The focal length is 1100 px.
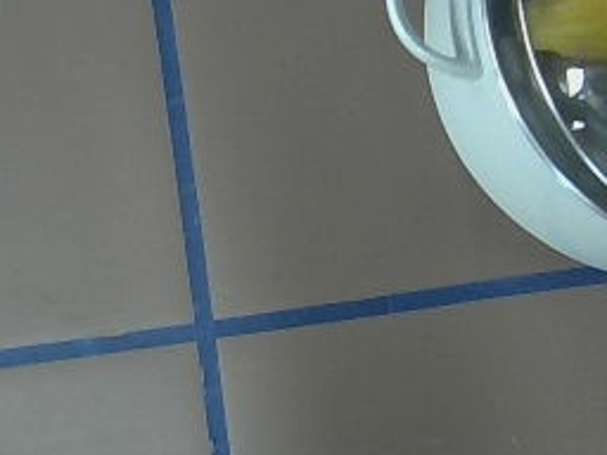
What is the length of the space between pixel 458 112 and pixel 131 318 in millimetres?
199

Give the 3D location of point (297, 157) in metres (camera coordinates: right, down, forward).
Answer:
(-0.003, -0.037, 0.579)

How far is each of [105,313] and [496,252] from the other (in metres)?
0.21

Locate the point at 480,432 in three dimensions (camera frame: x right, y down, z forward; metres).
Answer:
(0.091, 0.106, 0.583)

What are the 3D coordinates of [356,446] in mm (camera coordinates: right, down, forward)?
(27, 114, 579)

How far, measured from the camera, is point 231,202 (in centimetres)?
57.6

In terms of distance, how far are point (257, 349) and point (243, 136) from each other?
4.42 inches

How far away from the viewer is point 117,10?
22.59 inches

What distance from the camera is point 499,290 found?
1.918ft

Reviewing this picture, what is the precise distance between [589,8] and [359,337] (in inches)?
7.91

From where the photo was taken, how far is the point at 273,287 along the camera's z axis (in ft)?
1.89

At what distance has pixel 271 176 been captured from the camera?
578 mm

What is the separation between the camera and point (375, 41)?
583mm

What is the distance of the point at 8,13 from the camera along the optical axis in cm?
57.0

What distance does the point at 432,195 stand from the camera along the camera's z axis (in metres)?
0.58

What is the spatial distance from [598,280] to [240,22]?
23.2 centimetres

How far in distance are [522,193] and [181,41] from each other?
19.6 centimetres

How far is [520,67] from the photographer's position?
452 millimetres
